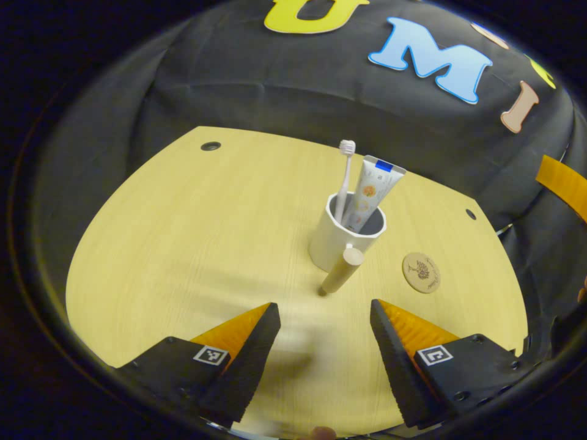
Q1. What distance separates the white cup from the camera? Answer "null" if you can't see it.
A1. ~24.1 centimetres

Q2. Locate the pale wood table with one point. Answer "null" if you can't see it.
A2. [192, 233]

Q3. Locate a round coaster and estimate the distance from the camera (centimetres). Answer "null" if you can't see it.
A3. [420, 272], 30.9 centimetres

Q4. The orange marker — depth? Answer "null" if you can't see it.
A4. null

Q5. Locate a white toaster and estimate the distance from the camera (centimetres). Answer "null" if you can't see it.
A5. null

